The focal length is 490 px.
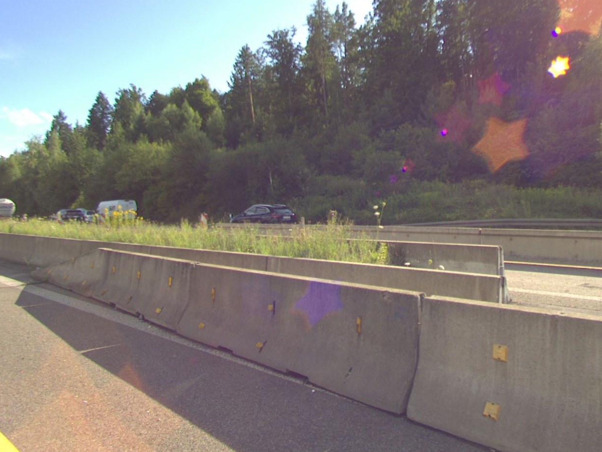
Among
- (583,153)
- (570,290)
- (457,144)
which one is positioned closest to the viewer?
(570,290)

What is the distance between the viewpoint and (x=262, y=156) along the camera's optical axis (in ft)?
153

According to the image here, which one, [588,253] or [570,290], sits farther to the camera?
[588,253]

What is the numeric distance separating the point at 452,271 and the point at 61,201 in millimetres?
85728

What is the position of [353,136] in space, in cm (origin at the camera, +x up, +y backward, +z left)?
(1050, -5782, -643)

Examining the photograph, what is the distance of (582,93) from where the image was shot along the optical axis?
40064mm

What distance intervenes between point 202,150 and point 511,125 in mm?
31947

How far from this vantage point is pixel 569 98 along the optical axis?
42057 mm

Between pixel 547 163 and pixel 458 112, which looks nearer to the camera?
pixel 547 163

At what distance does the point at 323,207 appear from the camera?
129 ft

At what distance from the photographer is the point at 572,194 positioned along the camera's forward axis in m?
27.9

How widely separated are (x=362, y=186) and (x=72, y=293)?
3282 cm

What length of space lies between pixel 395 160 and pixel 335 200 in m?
6.67

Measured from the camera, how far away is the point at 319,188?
43.5 meters

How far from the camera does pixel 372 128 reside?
59.8 meters

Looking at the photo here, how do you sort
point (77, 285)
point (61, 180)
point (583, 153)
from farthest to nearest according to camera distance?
point (61, 180), point (583, 153), point (77, 285)

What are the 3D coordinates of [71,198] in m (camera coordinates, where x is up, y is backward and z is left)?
(4.43, -83.79, 37.06)

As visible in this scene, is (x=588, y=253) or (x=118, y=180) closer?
(x=588, y=253)

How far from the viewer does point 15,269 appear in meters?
14.1

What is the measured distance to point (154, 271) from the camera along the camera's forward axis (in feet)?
23.1

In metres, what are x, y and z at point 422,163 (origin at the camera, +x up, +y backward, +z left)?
(5.27, -41.28, -10.58)

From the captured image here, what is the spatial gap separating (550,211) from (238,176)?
2811 cm

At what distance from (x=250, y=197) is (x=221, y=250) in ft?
120
